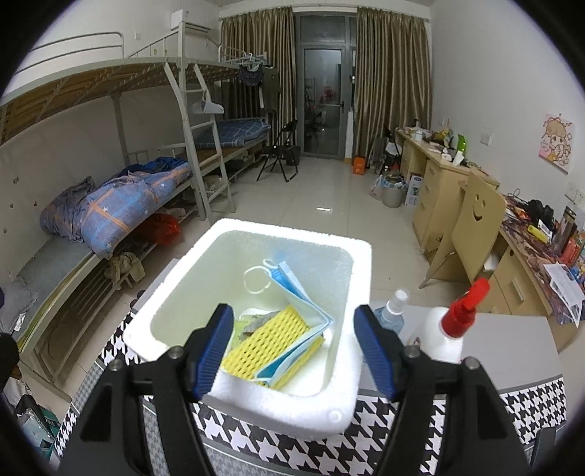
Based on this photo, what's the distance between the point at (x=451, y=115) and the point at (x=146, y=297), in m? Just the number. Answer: 3.042
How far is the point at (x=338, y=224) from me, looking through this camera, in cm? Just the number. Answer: 191.9
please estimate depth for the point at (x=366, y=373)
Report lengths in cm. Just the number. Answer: 25.6
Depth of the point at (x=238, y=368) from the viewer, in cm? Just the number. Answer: 19.7
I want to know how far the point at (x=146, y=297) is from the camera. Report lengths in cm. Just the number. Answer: 34.9
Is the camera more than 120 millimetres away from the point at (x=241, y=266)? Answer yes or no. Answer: Yes.
